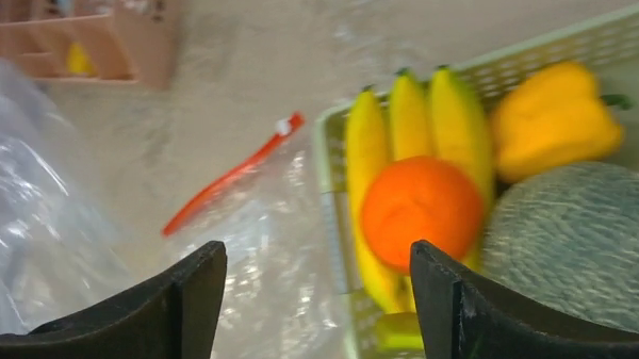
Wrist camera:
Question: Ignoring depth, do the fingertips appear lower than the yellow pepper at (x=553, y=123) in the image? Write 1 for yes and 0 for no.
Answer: 1

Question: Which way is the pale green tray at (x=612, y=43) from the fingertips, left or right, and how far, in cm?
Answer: Right by 19cm

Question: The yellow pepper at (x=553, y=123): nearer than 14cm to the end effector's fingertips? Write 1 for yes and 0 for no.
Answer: 0

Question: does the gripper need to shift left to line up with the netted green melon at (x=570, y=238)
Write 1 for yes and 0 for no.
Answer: 0

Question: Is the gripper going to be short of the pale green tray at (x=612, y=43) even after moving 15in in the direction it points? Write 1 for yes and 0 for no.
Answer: 0

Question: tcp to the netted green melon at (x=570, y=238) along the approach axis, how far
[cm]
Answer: 3cm

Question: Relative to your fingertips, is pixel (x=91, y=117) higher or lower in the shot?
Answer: Higher

